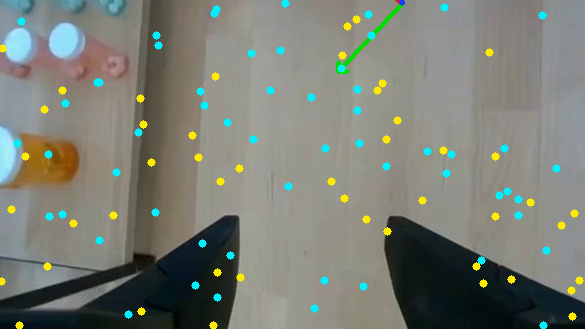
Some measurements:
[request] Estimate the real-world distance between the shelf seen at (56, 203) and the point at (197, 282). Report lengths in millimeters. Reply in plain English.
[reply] Estimated: 344 mm.
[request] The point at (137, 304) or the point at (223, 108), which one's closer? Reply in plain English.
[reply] Closer: the point at (137, 304)
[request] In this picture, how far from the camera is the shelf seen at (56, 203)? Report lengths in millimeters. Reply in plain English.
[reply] It's about 348 mm away.
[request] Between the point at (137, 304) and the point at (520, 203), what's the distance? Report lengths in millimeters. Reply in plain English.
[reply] About 309 mm apart.
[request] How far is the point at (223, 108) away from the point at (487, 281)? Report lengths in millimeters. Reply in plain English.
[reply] Straight line: 319 mm.
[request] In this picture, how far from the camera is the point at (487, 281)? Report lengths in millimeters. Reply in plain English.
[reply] Close to 69 mm.
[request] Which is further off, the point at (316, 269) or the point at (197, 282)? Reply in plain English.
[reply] The point at (316, 269), I'd say.
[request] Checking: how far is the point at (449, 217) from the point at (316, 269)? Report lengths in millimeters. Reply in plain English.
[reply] My estimate is 115 mm.
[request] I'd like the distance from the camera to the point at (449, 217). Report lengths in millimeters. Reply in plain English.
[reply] Estimated at 310 mm.
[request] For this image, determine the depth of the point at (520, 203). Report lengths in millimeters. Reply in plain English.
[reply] Maybe 299 mm.
